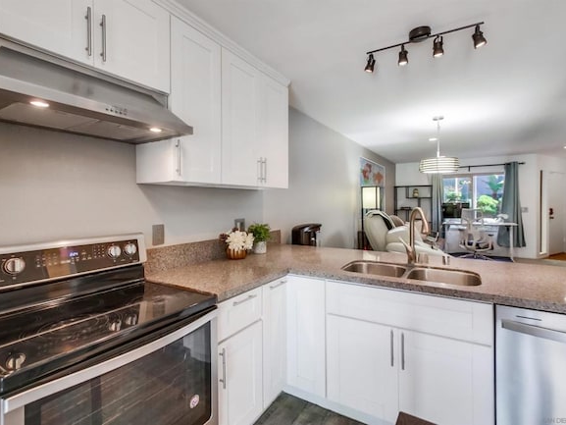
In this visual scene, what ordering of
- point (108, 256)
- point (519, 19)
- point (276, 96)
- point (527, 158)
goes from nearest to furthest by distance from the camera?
1. point (108, 256)
2. point (519, 19)
3. point (276, 96)
4. point (527, 158)

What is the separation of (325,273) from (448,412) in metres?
0.89

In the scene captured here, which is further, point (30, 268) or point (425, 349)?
point (425, 349)

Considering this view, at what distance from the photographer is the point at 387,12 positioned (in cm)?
168

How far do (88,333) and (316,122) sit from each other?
3.34m

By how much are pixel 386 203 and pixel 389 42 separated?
6.03 m

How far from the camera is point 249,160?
2.07 meters

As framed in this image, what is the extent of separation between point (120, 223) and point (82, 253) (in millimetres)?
274

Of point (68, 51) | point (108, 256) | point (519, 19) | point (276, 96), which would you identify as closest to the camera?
point (68, 51)

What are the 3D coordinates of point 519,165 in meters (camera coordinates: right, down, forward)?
(5.43, -1.08, 7.08)

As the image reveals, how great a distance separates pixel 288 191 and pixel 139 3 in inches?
81.0

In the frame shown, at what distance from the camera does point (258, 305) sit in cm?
169

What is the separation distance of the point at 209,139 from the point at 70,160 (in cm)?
69

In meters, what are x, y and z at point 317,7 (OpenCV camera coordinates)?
(0.18, -1.09, 1.62)

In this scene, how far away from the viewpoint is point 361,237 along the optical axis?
5064 millimetres

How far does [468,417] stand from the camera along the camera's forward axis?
1463 mm

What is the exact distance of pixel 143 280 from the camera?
1.60 meters

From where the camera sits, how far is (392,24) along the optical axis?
1788 millimetres

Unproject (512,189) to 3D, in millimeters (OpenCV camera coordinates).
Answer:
(5299, -520, 7118)

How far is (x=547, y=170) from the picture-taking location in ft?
23.6

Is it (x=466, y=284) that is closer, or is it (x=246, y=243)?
(x=466, y=284)

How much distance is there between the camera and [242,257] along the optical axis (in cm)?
222
